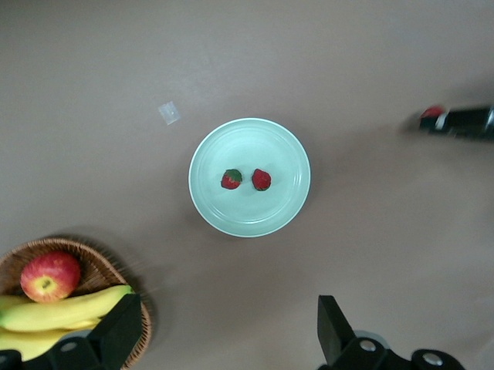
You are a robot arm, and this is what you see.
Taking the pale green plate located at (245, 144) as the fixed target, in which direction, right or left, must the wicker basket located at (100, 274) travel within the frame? right
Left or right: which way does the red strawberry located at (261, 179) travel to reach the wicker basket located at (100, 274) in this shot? left
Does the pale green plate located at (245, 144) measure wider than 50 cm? no
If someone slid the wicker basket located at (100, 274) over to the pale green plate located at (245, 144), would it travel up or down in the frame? up
